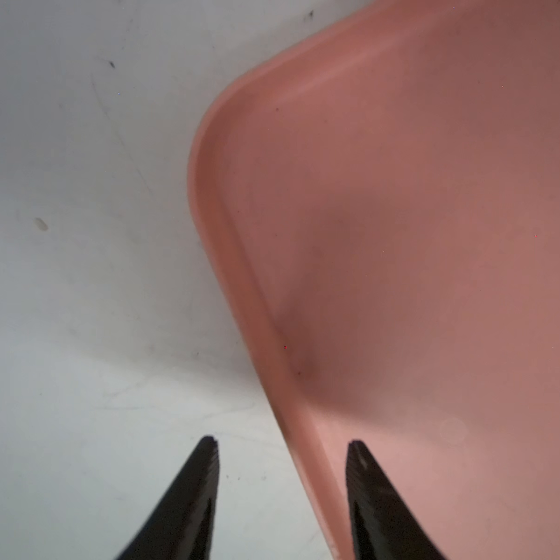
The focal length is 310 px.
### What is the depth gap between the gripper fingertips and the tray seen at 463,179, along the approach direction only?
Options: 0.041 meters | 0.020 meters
0.041 meters

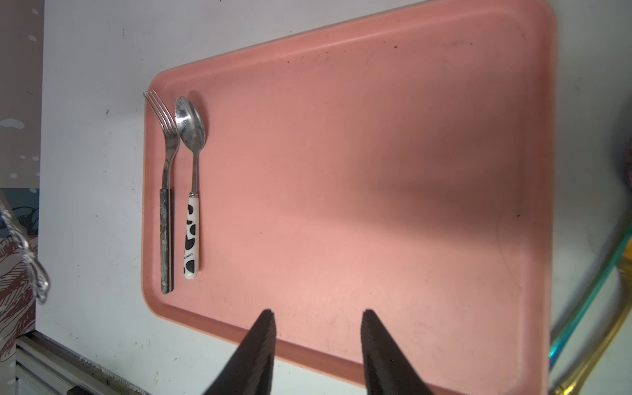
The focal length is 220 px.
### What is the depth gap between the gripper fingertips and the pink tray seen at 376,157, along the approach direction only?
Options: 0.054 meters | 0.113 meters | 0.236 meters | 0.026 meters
0.113 meters

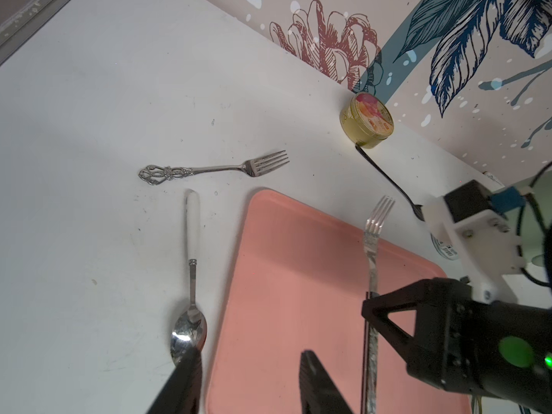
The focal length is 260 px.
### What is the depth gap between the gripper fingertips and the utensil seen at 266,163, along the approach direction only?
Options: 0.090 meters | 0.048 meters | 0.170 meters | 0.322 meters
0.322 meters

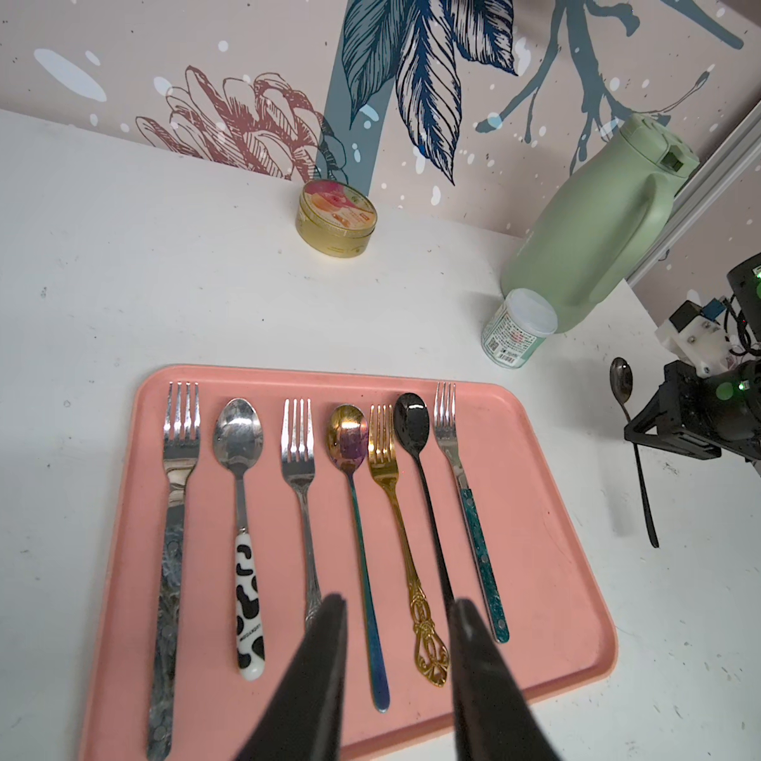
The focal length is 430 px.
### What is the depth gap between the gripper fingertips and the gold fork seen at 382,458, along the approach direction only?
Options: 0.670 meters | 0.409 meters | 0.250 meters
0.250 meters

